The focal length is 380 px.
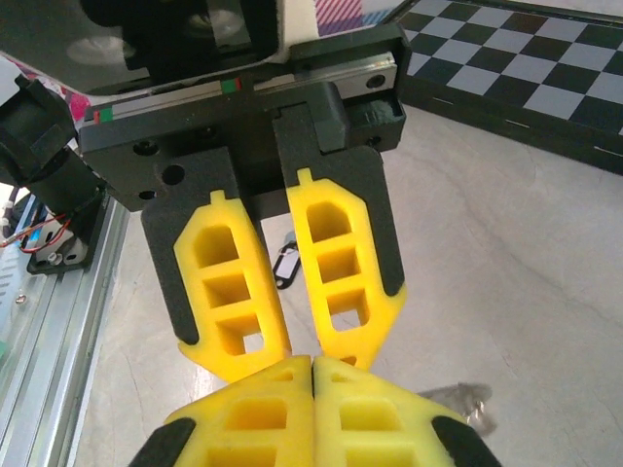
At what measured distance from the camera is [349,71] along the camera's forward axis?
112 mm

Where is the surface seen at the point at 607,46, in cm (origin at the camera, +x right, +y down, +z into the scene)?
(30.6, -19.2, 38.7)

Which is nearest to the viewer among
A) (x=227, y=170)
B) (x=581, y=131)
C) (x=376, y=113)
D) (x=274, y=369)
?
(x=274, y=369)

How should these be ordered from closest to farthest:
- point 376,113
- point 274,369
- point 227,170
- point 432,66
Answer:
point 274,369 → point 227,170 → point 376,113 → point 432,66

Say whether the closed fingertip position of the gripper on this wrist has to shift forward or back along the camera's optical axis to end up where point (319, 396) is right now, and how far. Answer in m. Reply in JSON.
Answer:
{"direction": "back", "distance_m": 0.022}

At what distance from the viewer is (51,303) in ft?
1.25

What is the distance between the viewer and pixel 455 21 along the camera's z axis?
462mm

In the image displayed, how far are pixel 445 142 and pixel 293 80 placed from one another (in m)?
0.34

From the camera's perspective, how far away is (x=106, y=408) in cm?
30.7

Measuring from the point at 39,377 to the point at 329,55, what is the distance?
37.6 cm

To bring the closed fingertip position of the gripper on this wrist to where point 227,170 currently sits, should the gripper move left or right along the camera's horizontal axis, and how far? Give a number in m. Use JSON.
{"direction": "left", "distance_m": 0.023}

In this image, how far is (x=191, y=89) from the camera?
0.11 metres

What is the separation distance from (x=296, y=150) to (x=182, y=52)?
36mm

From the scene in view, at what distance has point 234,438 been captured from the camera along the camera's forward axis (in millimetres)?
58

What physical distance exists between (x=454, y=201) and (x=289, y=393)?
32.8 centimetres

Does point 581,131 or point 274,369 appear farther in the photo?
point 581,131

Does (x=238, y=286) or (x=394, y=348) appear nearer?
(x=238, y=286)

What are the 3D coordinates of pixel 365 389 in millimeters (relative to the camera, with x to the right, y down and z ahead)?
(11, 30, 73)

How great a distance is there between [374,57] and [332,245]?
0.06 meters

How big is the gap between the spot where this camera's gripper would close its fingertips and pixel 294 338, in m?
0.23

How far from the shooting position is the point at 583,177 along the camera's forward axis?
1.147 feet

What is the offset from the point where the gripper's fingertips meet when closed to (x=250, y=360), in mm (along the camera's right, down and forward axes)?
(-16, -2, 7)

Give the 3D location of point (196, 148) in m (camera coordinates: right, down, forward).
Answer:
(-0.032, -0.025, 0.109)

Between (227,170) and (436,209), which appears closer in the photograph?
(227,170)

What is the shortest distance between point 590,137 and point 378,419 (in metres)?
0.37

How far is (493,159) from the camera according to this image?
1.254ft

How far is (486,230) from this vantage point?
1.107 feet
